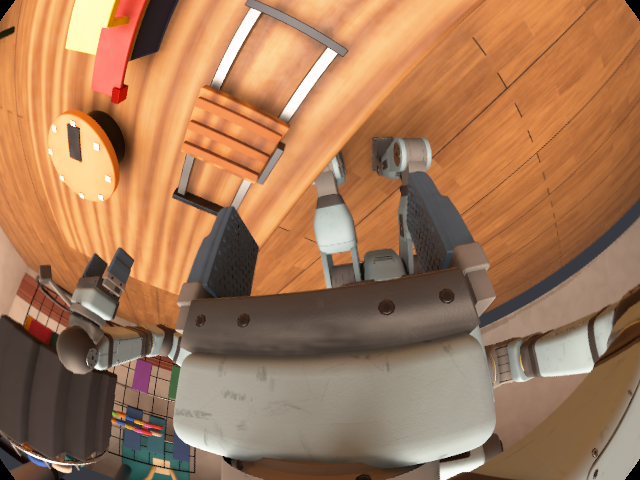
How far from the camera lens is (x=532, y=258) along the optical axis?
2245 millimetres

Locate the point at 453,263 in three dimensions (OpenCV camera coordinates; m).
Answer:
(0.049, 0.009, 0.076)

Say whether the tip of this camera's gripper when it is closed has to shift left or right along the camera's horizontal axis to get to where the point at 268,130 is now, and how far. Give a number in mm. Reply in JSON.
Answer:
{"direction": "left", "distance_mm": 92}

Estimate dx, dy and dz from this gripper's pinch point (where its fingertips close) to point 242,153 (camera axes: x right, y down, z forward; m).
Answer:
(-0.152, -0.153, 0.284)

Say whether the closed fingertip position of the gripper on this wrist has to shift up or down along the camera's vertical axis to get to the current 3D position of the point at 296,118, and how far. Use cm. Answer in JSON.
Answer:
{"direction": "up", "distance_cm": 22.5}

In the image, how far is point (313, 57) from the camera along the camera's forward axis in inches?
12.69

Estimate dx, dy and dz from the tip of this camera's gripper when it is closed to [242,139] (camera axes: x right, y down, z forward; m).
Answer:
(-0.146, -0.172, 0.261)

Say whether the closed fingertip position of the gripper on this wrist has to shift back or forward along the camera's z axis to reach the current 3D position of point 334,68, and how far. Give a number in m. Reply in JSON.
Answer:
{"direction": "forward", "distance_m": 0.208}

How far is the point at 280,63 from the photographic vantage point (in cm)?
32.9

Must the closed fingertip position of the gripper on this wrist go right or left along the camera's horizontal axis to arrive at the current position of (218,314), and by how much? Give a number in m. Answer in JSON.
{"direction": "left", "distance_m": 0.036}

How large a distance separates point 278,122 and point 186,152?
20.3cm

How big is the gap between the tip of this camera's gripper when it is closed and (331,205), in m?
0.67

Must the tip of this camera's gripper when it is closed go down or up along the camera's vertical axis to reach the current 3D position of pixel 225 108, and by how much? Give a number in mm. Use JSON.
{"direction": "up", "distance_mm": 210}

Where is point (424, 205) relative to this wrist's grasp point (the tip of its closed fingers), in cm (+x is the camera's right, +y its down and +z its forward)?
(4.3, 0.0, -3.7)

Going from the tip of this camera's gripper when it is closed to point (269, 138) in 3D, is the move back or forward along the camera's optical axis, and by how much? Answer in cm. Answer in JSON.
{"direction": "forward", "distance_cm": 25.1}

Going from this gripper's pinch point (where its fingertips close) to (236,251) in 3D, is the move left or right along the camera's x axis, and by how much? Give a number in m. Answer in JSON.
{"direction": "left", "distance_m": 0.047}

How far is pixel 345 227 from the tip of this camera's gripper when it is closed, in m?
0.65

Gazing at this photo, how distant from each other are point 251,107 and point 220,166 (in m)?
0.14

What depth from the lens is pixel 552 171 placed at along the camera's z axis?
1.22m

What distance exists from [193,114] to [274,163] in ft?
0.60
